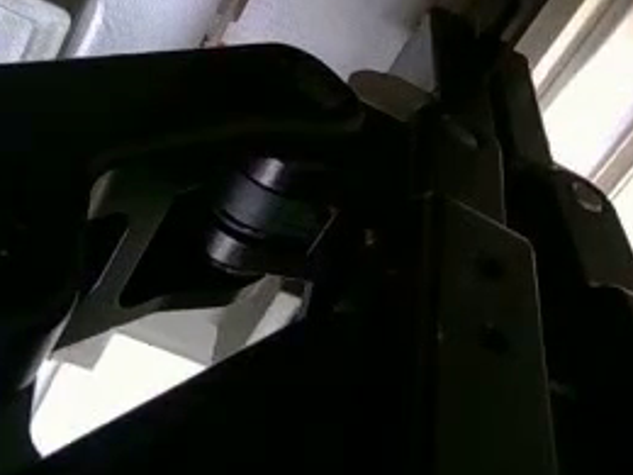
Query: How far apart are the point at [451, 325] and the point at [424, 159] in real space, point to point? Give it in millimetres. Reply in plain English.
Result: Straight line: 31 mm.
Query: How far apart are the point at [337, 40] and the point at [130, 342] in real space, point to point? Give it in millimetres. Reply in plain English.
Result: Straight line: 83 mm.
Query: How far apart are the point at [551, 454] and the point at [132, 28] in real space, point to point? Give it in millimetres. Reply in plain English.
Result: Straight line: 114 mm.
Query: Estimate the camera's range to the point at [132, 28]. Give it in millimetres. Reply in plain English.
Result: The point at [132, 28] sits about 163 mm away.
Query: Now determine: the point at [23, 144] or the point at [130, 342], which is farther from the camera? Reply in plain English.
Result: The point at [130, 342] is farther.
